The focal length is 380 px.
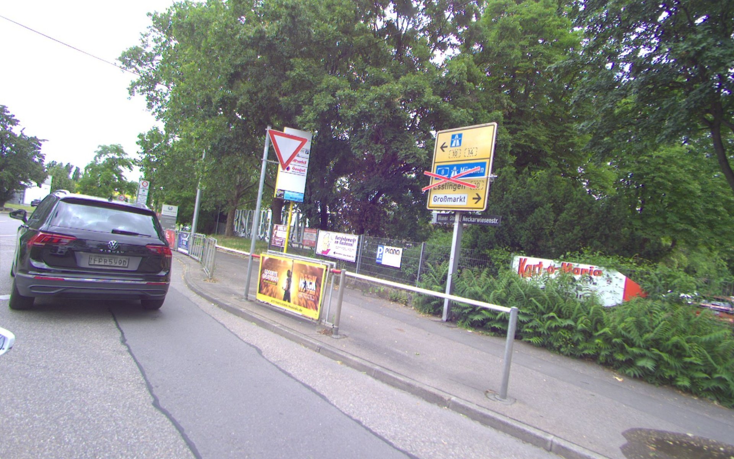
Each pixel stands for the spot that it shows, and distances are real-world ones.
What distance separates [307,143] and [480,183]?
3.67m

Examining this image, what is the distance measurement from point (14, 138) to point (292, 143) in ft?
191

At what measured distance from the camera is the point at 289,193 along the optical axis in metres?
13.9

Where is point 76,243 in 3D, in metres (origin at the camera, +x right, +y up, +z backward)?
(-3.69, -0.05, -4.76)

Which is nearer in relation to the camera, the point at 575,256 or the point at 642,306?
the point at 642,306

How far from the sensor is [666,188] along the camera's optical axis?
25.2 metres

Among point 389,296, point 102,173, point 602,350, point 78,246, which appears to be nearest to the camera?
point 78,246

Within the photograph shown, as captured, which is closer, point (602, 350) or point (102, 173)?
point (602, 350)

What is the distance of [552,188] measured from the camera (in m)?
9.02

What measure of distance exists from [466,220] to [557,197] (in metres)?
2.46

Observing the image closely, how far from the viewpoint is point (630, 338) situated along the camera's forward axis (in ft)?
18.4

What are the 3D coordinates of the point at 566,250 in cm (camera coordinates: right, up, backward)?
(399, -20, -761)

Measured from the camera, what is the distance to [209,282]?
9.40 m

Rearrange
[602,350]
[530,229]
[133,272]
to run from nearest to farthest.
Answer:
[133,272] < [602,350] < [530,229]

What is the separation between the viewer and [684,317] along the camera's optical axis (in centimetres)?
534

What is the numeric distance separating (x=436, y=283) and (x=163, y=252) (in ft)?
20.6

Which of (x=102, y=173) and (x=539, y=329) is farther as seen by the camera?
(x=102, y=173)

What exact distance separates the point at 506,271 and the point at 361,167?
35.5 ft

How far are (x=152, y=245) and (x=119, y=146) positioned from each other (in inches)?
2866

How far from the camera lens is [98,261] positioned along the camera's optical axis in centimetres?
493

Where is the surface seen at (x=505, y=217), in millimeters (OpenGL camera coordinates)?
(2926, 467, -8056)

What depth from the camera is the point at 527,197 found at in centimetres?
811

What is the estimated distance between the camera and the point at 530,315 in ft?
22.8
